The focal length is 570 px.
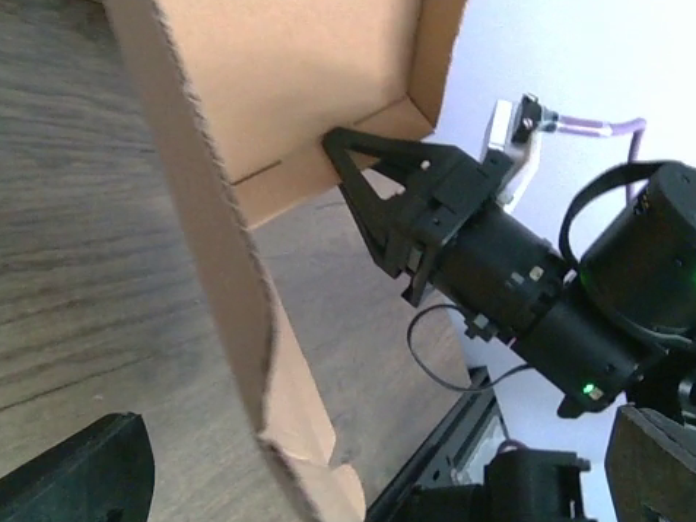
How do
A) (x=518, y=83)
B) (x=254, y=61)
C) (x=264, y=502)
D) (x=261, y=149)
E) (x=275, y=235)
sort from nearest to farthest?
(x=254, y=61)
(x=261, y=149)
(x=264, y=502)
(x=275, y=235)
(x=518, y=83)

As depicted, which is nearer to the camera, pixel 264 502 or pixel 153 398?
pixel 153 398

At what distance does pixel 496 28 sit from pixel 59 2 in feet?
1.757

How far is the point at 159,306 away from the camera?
1.126 feet

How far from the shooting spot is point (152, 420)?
0.317 meters

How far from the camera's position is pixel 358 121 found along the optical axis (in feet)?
1.108

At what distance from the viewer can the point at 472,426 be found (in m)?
0.683

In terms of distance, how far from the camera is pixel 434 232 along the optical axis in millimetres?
271

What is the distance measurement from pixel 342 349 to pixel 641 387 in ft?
0.858

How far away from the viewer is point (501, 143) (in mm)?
321

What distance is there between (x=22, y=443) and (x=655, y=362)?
0.293 meters

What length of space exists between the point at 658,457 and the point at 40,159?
31.6cm

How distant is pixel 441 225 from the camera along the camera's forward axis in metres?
0.272

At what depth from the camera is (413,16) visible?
0.280 meters

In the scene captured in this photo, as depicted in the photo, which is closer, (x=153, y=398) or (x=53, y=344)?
(x=53, y=344)

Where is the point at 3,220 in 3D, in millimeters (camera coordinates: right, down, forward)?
(-164, -19, 278)

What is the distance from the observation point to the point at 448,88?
29.42 inches

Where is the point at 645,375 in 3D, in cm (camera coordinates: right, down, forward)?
(14.8, 5.7, 27.9)

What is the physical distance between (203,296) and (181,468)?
10.5cm

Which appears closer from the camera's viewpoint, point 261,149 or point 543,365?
point 543,365

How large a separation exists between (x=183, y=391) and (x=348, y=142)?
0.571 ft

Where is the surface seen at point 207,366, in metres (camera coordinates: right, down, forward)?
(-0.087, 0.066, 0.363)

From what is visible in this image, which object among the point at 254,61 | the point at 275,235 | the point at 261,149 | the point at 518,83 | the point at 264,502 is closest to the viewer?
the point at 254,61
